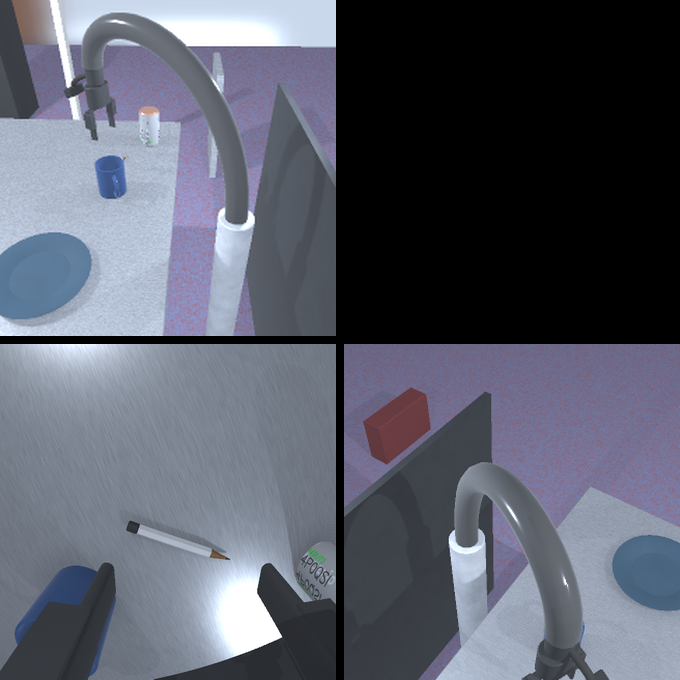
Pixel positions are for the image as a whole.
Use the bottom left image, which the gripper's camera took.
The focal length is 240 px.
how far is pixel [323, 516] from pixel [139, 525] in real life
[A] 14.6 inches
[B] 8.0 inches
[B] 8.0 inches
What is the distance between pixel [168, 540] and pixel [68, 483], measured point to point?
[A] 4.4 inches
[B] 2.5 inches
[A] 4.4 inches
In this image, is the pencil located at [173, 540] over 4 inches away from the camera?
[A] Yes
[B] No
[A] Yes
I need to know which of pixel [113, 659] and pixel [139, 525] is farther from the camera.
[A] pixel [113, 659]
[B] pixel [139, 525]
[A] pixel [113, 659]
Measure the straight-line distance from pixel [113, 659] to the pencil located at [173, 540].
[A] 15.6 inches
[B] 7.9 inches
[B] 7.9 inches
